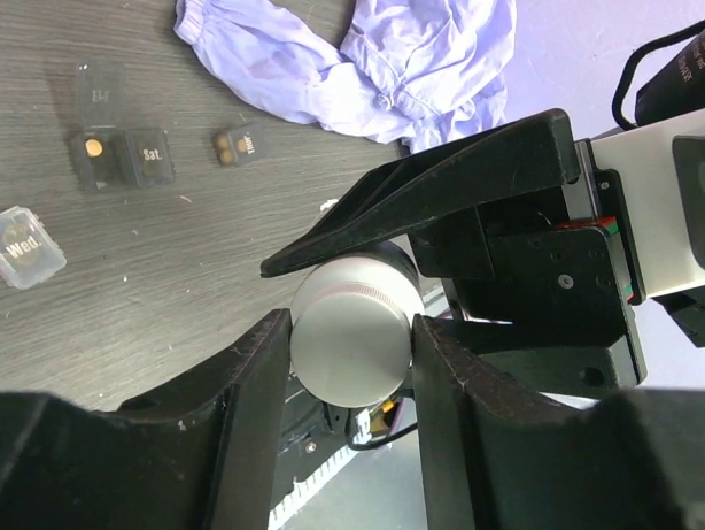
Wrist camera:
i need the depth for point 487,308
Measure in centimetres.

Close to 20.1 cm.

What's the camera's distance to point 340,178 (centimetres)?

That's 49.6 cm.

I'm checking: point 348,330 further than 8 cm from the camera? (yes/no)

Yes.

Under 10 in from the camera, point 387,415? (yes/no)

No.

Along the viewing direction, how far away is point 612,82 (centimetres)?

Approximately 59.3 cm.

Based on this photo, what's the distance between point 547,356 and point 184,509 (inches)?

Close to 5.3 in.

